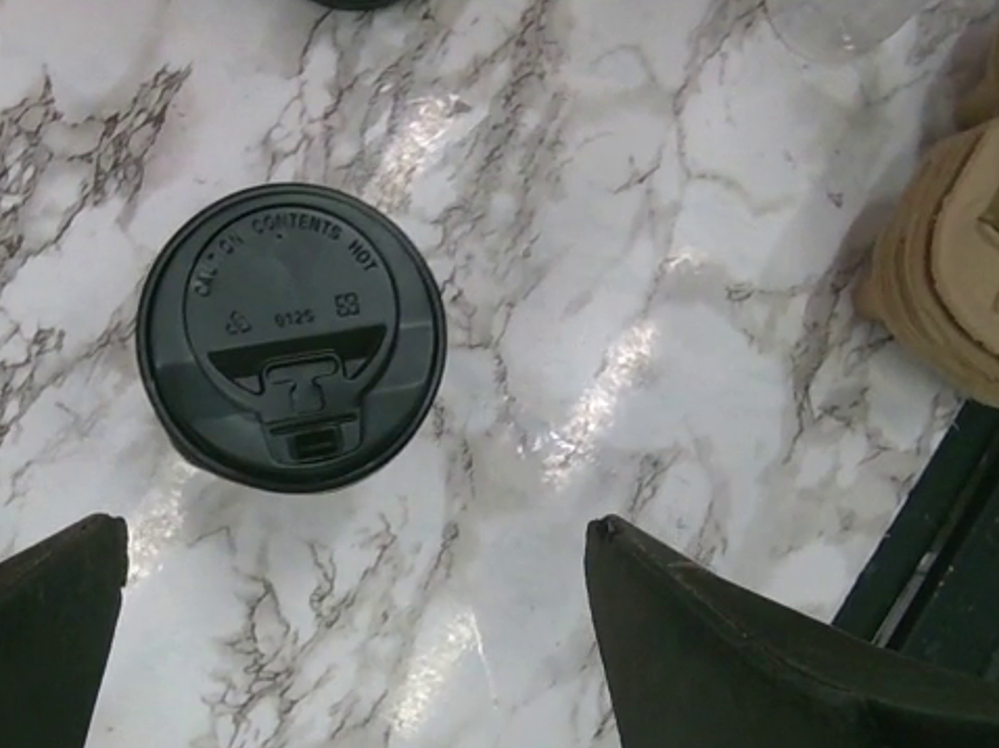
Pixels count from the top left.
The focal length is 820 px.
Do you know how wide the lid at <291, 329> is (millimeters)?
approx. 85 millimeters
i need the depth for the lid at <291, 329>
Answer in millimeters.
approx. 229 millimeters
